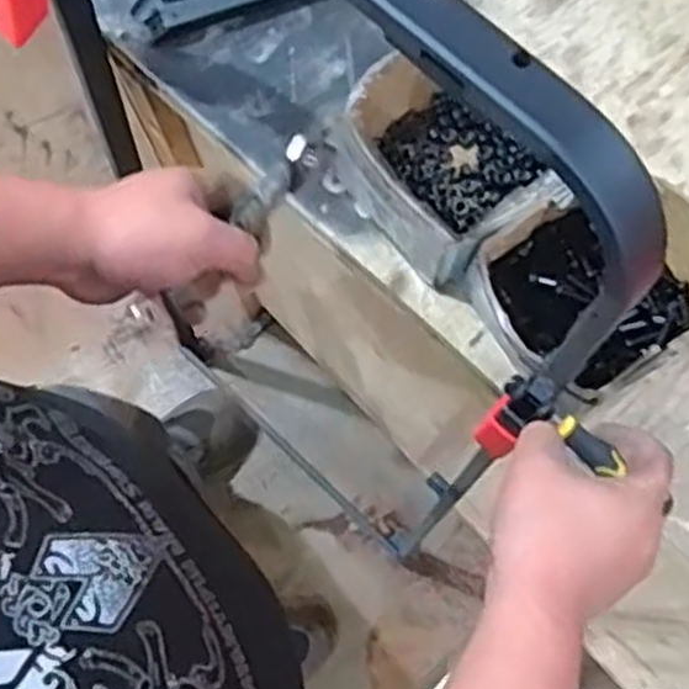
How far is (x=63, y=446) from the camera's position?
0.351 metres

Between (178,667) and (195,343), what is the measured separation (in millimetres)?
1200

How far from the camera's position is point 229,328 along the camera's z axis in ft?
4.929

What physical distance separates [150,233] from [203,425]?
923 mm

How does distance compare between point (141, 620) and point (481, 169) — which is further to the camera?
point (481, 169)

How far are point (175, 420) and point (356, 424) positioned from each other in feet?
0.956

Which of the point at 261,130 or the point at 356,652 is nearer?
the point at 261,130

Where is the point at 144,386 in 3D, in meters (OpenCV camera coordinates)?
(-0.334, 0.071, 1.489)

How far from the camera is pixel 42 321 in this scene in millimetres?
1472

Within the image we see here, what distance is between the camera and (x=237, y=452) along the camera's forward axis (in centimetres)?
142.2

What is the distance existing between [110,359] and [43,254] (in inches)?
41.66

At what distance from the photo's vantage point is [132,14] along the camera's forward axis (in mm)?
787

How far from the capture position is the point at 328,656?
4.355ft

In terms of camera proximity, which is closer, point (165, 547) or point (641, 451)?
point (165, 547)

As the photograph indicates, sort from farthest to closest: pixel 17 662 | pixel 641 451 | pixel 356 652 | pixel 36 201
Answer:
pixel 356 652 → pixel 641 451 → pixel 36 201 → pixel 17 662

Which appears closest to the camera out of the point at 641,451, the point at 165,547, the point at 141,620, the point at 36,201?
the point at 141,620

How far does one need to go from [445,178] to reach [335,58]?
0.477 feet

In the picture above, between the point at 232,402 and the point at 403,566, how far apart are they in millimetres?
367

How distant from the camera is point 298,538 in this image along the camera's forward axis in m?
1.420

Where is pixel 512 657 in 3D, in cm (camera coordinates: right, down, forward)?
(7.7, 14.5, 40.9)

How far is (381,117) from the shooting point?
0.719 m

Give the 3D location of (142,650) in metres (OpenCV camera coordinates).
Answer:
(-0.070, 0.106, 0.303)

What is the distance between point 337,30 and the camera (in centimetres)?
77.7
